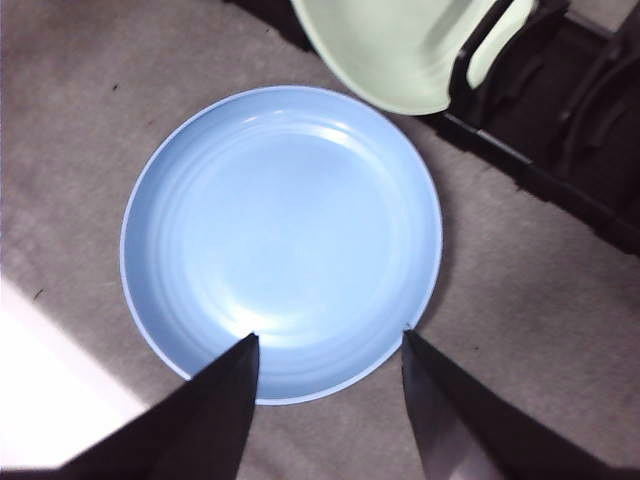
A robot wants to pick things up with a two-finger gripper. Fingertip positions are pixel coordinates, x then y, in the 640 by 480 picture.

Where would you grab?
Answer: [[384, 271], [451, 284]]

